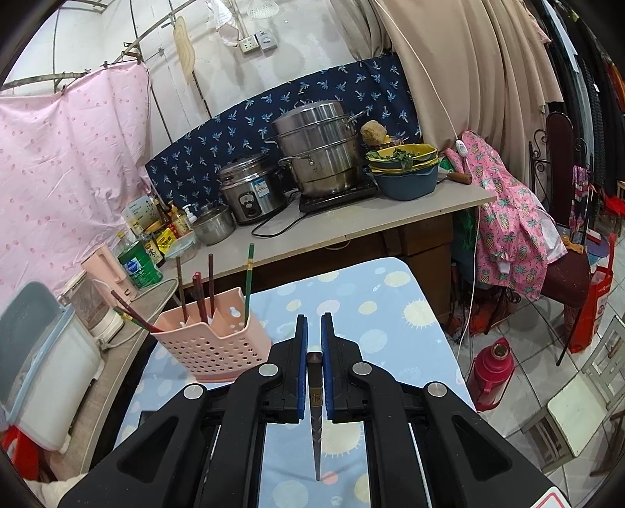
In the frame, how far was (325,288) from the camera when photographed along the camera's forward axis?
0.54m

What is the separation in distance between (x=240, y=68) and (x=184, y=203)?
0.83m

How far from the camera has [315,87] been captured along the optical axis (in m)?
0.90

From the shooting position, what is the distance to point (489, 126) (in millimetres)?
772

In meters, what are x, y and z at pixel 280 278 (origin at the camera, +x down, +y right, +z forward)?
(0.051, -0.110, 0.784)

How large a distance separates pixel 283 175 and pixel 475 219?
0.90 metres

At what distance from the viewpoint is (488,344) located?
924mm

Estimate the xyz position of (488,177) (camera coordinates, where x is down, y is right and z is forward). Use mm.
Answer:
(-310, 636, 673)

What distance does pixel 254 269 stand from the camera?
29.63 inches

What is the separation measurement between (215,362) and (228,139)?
3.436 ft

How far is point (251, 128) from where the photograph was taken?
999 millimetres

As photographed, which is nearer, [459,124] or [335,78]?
[459,124]

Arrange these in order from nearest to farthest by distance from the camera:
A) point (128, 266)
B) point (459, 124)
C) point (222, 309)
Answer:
1. point (222, 309)
2. point (128, 266)
3. point (459, 124)

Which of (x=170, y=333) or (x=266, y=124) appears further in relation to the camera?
(x=266, y=124)

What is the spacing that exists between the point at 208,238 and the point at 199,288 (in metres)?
0.72

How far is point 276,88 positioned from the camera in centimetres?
89.6

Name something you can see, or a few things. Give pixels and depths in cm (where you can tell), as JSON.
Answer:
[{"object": "steel steamer pot", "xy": [316, 149], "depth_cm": 71.9}, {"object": "rice cooker", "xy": [250, 188], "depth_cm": 89.1}, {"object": "dark chopstick", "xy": [315, 391]}, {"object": "counter", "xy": [352, 231], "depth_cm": 66.1}, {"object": "red thermos", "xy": [490, 371], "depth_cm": 56.1}, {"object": "holder", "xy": [213, 344], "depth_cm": 34.5}]

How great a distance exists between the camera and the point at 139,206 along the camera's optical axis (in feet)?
3.39
